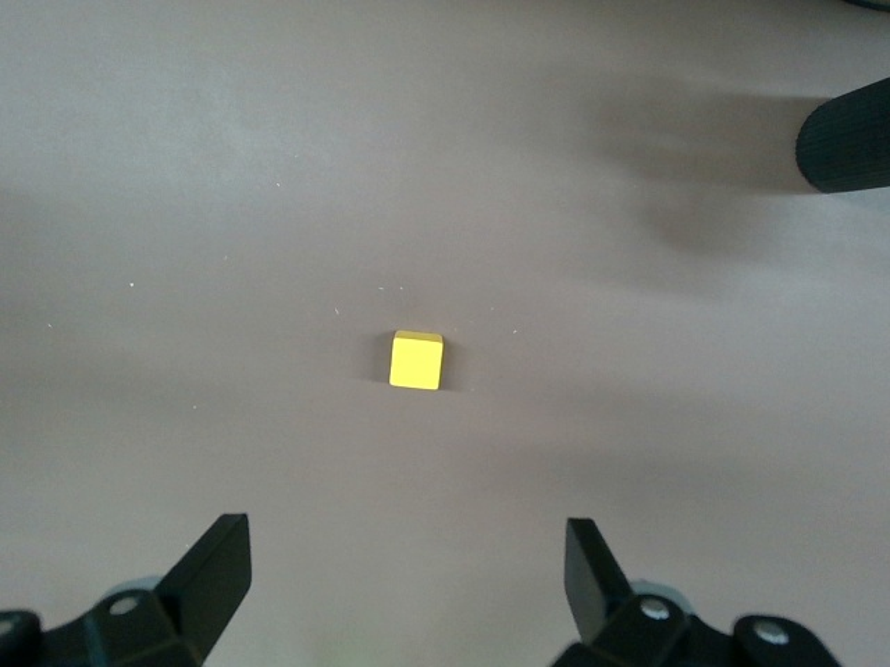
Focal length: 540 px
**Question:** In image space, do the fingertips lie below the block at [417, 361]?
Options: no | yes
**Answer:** yes

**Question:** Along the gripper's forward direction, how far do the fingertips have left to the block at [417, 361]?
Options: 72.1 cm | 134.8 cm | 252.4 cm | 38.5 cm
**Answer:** 38.5 cm

